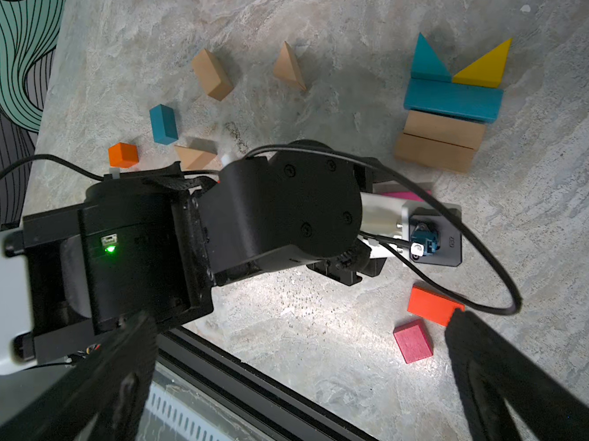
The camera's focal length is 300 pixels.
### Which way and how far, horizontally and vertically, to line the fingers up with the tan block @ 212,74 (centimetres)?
12.1 cm left, then 2.8 cm up

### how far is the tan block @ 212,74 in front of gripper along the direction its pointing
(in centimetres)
37.3 cm

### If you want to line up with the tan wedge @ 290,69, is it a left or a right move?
left

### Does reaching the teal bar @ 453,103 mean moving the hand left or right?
right

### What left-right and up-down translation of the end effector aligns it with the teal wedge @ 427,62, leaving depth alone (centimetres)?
13.3 cm right, then 5.3 cm up

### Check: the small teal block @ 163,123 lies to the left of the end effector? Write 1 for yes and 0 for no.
1

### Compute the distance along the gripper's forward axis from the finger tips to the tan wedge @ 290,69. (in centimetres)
33.3 cm

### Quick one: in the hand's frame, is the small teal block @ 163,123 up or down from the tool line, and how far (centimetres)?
3.9 cm down

